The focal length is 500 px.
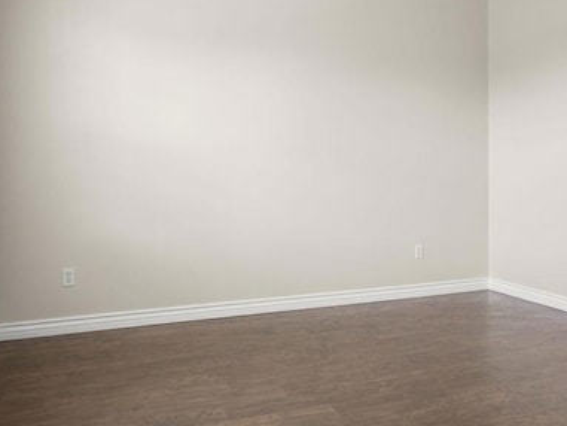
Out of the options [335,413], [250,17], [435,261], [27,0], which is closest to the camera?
[335,413]

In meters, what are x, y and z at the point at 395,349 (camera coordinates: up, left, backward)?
(-0.84, -0.69, -3.22)

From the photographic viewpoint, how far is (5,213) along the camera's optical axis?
3.23 m

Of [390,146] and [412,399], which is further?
[390,146]

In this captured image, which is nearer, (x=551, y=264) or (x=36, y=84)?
(x=36, y=84)

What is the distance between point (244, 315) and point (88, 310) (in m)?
1.13

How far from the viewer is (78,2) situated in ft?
10.7

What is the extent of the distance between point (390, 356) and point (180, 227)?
1.68m

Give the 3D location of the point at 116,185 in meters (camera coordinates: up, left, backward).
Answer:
(0.20, 1.17, -3.47)

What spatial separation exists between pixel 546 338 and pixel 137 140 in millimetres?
3075

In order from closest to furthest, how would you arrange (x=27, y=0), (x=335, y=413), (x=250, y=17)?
(x=335, y=413) → (x=27, y=0) → (x=250, y=17)

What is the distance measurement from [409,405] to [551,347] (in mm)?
1348

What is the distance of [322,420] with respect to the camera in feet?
7.57

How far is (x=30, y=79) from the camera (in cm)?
320

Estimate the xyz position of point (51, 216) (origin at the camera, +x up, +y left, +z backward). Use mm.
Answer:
(-19, 1561, -3332)

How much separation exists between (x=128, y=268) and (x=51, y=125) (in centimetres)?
111

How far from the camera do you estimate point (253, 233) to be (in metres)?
3.89

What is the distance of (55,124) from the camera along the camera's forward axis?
3286 mm

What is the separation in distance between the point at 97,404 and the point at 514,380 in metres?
2.12

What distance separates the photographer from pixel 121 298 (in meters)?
3.56

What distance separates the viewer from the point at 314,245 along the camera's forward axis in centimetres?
411

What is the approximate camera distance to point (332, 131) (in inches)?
161

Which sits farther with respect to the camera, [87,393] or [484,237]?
[484,237]
